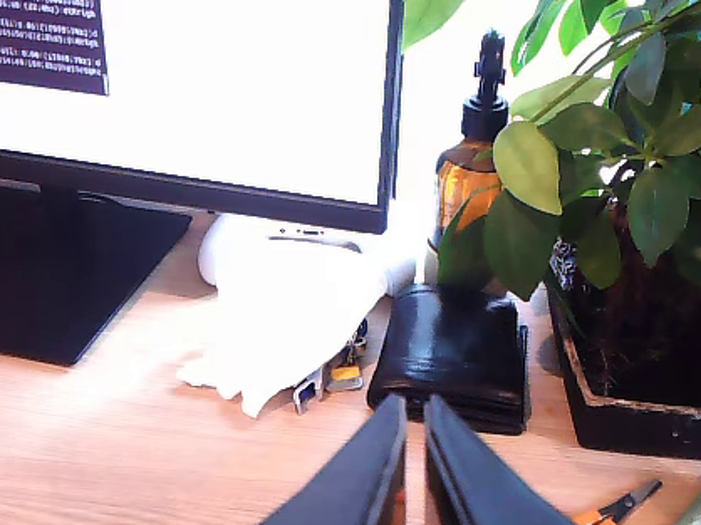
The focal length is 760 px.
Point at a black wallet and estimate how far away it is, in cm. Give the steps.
Pixel: (455, 343)
Endpoints: (385, 344), (525, 369)
Apparent size = sqrt((525 - 385)**2 + (369 - 344)**2) = 142 px
True size ~ 8.9 cm
Depth = focal length * true size / apparent size = 760 * 8.9 / 142 = 47.6 cm
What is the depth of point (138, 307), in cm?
53.7
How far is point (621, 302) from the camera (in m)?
0.48
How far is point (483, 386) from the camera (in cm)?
45.4
